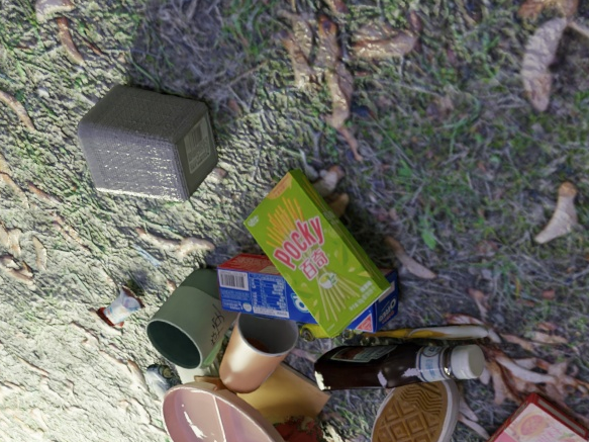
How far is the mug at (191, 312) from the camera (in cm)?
115.0
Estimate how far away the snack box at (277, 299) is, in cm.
102.7
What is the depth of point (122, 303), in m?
1.286
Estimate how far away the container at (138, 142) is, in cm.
97.4
